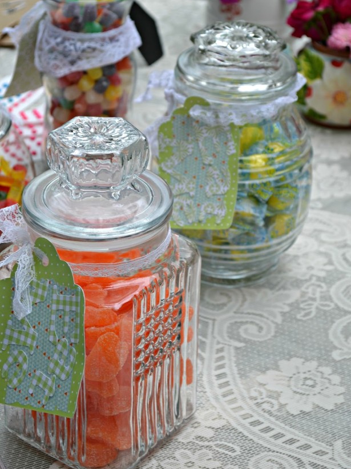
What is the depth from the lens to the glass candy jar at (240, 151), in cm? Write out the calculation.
Edge pixels: (217, 23), (247, 280)
True size across the view ~ 22.2 cm
Size in the image = sqrt((247 - 217)**2 + (280 - 23)**2) = 259 px
Focal length ~ 1280 px
Depth = focal length * true size / size in the image = 1280 * 22.2 / 259 = 109.7 cm
